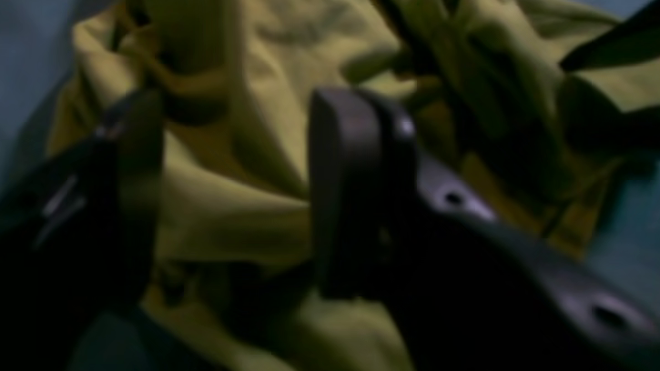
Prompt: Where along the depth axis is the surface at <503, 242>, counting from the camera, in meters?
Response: The depth is 0.074 meters.

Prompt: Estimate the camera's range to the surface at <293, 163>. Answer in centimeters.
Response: It's 18.9 centimeters away.

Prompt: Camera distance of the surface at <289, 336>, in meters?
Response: It's about 0.219 meters away.

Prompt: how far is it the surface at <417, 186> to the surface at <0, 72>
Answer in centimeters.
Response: Close to 24.8 centimeters.

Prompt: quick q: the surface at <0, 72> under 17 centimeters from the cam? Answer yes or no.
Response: No

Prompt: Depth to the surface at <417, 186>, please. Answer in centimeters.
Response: 8.7 centimeters or so.

